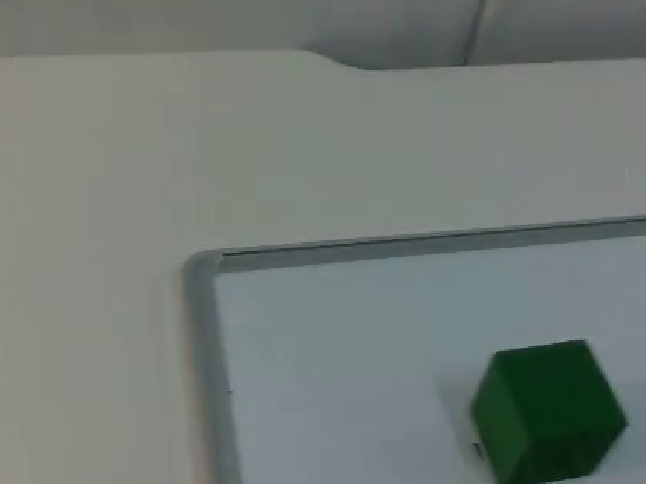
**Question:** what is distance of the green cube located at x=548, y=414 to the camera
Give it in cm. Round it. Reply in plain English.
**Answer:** Measured from the camera, the green cube located at x=548, y=414 is 43 cm away.

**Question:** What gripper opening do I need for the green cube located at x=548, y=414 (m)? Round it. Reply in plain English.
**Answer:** The real-world width of the green cube located at x=548, y=414 is close to 0.07 m.

